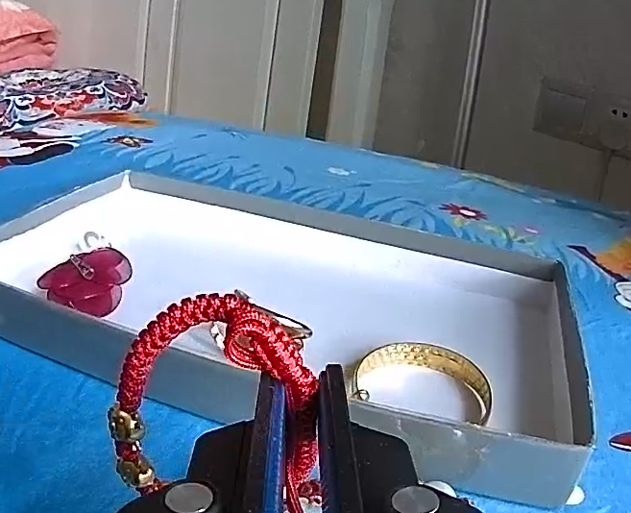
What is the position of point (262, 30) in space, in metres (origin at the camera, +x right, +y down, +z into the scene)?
(-0.095, -0.410, 1.019)

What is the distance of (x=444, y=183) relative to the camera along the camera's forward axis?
1.873ft

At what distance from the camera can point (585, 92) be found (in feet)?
2.71

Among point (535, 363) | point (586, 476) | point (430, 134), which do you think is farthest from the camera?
point (430, 134)

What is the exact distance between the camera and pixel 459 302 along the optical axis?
33.4 cm

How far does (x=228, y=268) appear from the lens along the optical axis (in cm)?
33.8

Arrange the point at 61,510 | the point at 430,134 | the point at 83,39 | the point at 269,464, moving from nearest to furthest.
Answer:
the point at 269,464 → the point at 61,510 → the point at 430,134 → the point at 83,39

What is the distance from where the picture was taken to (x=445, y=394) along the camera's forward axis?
0.25 m

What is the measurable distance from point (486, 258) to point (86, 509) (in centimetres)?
26.0

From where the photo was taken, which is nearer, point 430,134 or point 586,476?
point 586,476

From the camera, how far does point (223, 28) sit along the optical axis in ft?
3.47

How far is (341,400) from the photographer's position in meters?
0.11

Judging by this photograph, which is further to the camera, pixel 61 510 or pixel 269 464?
pixel 61 510

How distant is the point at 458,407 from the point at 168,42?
107.9cm

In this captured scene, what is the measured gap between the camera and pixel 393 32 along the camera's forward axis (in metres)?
0.95

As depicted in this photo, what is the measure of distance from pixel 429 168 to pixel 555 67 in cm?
39.8

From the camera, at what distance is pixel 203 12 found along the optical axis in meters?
1.07

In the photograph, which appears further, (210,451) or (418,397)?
(418,397)

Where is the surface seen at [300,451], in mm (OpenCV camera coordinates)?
(-3, 41, 120)

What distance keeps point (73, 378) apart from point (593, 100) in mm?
844

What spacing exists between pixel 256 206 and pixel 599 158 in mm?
682

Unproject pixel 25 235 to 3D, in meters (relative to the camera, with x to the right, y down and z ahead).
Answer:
(-0.163, -0.011, 0.306)

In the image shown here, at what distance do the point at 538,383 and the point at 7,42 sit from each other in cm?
132.9
